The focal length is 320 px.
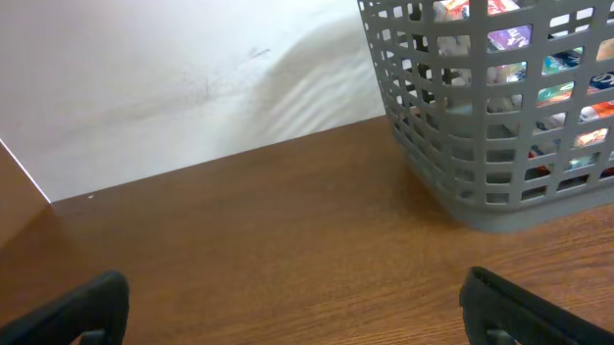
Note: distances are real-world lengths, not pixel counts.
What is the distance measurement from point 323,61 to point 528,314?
0.546m

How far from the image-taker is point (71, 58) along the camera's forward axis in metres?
0.538

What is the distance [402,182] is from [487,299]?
1.132 ft

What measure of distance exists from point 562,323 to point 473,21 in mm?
189

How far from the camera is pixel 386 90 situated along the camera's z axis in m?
0.391

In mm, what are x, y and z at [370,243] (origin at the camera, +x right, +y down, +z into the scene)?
(68, 76, 340)

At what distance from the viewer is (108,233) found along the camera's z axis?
0.496 metres

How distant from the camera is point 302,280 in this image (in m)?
0.320

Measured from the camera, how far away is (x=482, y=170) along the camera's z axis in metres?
0.264

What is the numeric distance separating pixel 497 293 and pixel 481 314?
10 millimetres

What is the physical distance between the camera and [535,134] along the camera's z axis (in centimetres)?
23.6

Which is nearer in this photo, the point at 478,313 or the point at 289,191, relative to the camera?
the point at 478,313

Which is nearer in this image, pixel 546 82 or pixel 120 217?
pixel 546 82

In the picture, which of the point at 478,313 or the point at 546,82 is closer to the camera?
the point at 478,313

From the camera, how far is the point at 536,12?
0.185 meters

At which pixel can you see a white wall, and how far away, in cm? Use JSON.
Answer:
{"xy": [170, 75], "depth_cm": 56.0}

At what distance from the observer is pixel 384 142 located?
0.525m

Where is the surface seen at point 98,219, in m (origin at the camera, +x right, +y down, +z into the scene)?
(-0.361, 0.081, 0.547)
